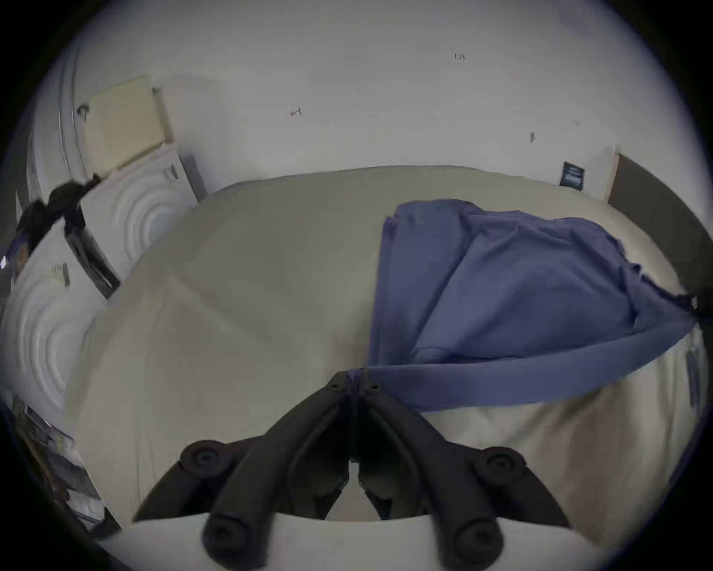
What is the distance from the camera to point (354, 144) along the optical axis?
699 mm

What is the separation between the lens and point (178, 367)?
0.187 meters

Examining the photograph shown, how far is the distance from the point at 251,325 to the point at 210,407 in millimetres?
106

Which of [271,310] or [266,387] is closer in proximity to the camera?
[266,387]

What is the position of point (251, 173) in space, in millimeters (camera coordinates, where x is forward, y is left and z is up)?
(817, 491, 527)

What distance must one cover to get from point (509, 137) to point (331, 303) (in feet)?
3.087

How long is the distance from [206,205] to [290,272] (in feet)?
2.190

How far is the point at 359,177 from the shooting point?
1.967ft

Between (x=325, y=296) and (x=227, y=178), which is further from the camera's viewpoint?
(x=227, y=178)

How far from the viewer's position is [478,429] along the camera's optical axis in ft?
0.415

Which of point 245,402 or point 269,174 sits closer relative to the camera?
point 245,402

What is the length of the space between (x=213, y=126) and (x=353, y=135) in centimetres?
67.9

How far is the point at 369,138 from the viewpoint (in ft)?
2.213

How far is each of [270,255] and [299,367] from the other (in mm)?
211

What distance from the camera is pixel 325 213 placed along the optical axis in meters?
0.416

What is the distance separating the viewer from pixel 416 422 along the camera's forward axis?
64 millimetres

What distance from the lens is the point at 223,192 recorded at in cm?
70.7

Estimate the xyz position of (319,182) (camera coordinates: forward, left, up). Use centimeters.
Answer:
(60.9, 11.8, 32.8)

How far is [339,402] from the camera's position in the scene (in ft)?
0.260

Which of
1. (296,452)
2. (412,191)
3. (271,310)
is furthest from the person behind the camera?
(412,191)

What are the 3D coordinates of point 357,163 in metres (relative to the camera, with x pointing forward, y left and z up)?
(0.746, 0.000, 0.490)

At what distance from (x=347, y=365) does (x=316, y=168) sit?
0.839 meters

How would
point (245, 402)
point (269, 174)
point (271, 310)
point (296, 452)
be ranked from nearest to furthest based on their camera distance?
point (296, 452)
point (245, 402)
point (271, 310)
point (269, 174)
